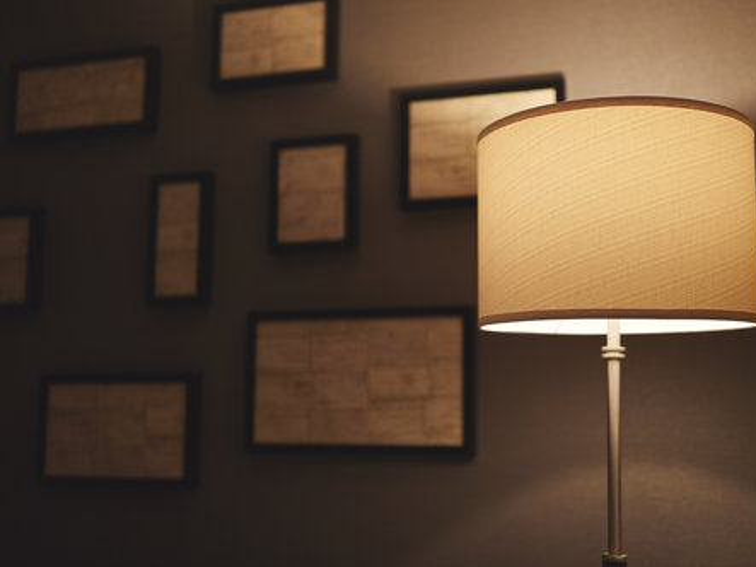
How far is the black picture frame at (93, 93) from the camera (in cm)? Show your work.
Opposite edges: (12, 102), (158, 88)
True span: about 38.5 cm
Apparent span = sqrt((158 - 12)^2 + (102 - 88)^2) = 147 px
Focal length: about 730 px
Depth = focal length * true span / apparent span = 730 * 38.5 / 147 = 191.2 cm
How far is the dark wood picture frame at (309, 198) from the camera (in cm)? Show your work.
Opposite edges: (318, 136), (318, 247)
True span: about 26.2 cm
Apparent span = 247 - 136 = 111 px
Depth = focal length * true span / apparent span = 730 * 26.2 / 111 = 172.3 cm
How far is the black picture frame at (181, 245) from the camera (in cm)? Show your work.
Opposite edges: (182, 173), (178, 302)
True span: about 31.8 cm
Apparent span = sqrt((182 - 178)^2 + (302 - 173)^2) = 129 px
Depth = focal length * true span / apparent span = 730 * 31.8 / 129 = 180.0 cm
